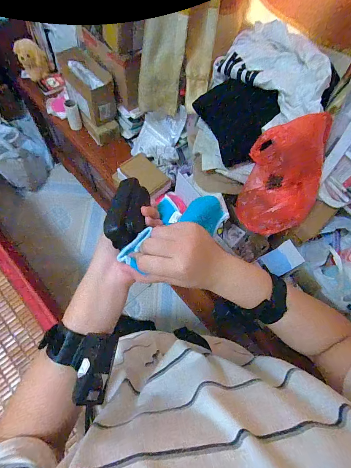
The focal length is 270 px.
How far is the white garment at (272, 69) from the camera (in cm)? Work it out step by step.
Endpoints: (236, 37), (323, 110)
Physical span ≈ 26.8 cm
Apparent span = √((323 - 236)² + (110 - 37)²) = 114 px
Distance = focal length × physical span / apparent span = 270 × 26.8 / 114 = 63.5 cm
